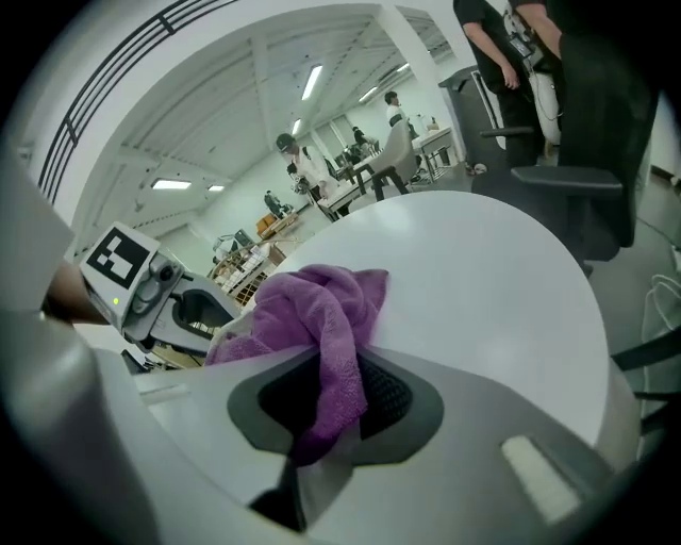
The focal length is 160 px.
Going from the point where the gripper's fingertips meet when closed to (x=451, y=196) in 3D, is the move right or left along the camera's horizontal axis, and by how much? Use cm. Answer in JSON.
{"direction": "right", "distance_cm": 16.3}

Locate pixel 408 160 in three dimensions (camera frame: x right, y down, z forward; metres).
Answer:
(0.336, -0.542, 0.700)

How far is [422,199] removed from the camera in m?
0.230

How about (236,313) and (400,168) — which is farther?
(400,168)

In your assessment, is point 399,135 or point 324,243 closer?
point 324,243

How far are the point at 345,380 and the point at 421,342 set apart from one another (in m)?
0.080

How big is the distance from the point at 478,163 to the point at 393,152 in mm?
1347

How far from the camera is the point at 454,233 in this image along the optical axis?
0.525 ft

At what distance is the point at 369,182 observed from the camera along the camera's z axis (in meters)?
1.265

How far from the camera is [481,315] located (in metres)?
0.101

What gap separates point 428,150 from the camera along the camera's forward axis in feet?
5.353

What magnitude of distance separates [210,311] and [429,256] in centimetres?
27.7

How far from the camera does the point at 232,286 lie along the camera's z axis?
1426mm

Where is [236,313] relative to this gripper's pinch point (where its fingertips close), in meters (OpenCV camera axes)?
(-0.124, 0.005, 0.069)

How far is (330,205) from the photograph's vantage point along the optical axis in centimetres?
148.3

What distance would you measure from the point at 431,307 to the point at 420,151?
2.275 m

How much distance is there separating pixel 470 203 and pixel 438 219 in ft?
0.153

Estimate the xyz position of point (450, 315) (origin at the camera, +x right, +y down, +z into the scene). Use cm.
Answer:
(9.2, 4.1, 11.8)

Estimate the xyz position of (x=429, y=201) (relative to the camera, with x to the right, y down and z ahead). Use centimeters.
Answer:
(13.3, -9.9, 21.9)

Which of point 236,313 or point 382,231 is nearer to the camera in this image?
point 236,313

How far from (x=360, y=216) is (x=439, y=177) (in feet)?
7.789

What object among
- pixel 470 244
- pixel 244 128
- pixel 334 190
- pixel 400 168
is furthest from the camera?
pixel 244 128

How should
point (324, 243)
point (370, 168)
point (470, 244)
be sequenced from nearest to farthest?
1. point (470, 244)
2. point (324, 243)
3. point (370, 168)

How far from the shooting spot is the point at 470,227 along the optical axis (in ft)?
0.488

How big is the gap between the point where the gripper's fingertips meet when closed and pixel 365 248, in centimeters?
16.8

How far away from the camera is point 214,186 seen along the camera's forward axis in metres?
3.726
